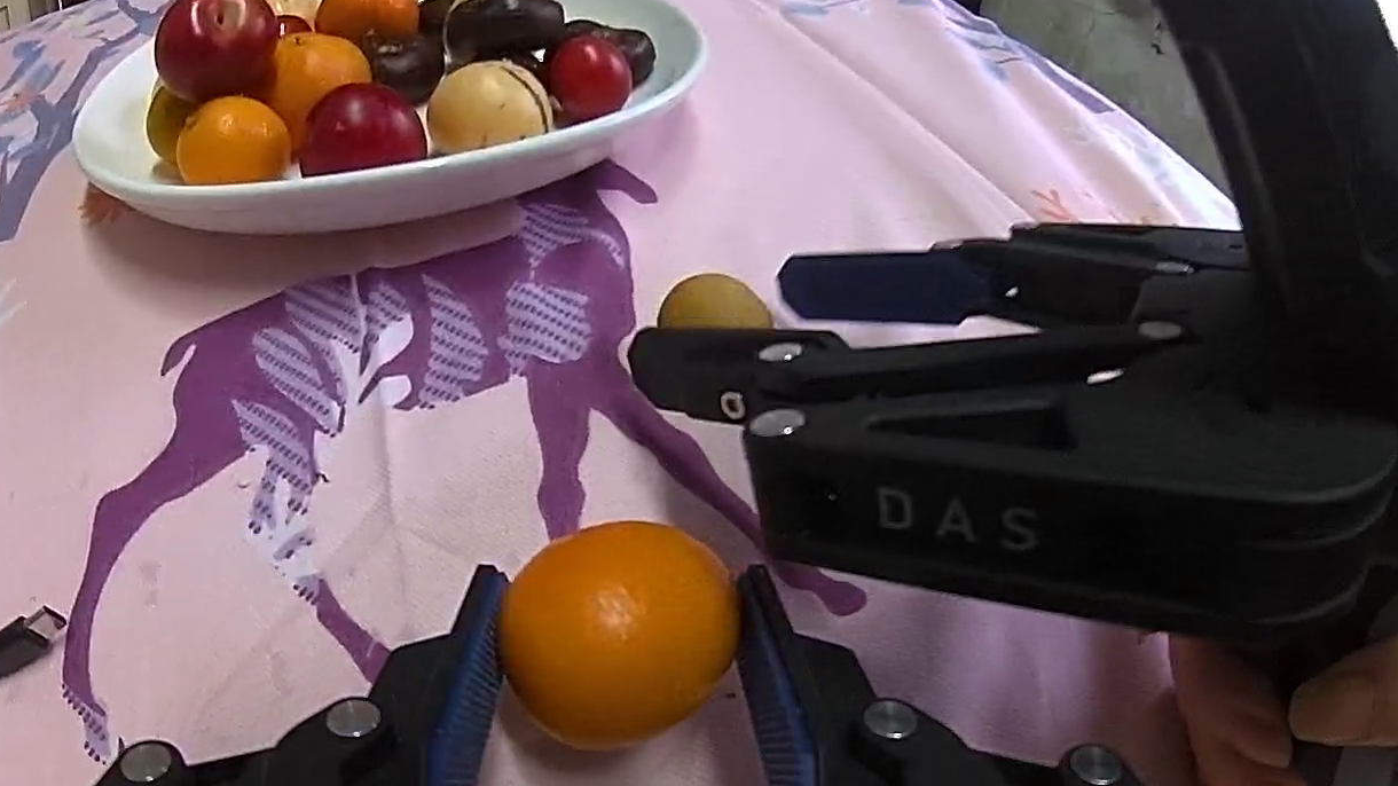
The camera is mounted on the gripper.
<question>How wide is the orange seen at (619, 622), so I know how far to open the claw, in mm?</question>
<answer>38 mm.</answer>
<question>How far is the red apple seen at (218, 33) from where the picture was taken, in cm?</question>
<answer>16.4 cm.</answer>
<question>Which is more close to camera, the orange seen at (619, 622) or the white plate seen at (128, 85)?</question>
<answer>The orange.</answer>
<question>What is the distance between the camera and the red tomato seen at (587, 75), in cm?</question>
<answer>22.5 cm.</answer>
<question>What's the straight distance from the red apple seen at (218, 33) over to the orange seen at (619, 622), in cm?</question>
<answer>19.9 cm.</answer>
